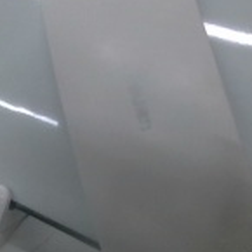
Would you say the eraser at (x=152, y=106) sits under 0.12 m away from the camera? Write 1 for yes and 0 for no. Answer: 0
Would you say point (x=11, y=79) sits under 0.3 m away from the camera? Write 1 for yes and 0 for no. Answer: 1
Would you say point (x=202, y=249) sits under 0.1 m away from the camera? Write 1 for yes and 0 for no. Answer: 0
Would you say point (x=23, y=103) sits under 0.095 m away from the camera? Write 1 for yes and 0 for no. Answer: 0
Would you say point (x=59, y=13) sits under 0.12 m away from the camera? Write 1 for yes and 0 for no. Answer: 0
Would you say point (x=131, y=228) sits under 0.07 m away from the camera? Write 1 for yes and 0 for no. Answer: 0
